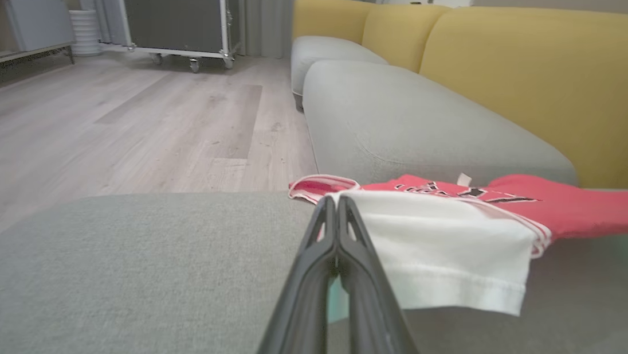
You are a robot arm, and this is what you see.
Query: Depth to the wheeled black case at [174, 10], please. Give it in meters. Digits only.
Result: 2.032
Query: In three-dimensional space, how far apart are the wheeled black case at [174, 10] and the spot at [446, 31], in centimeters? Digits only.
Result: 184.7
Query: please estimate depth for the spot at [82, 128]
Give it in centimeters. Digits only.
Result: 126.7
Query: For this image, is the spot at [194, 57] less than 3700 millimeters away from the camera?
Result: Yes
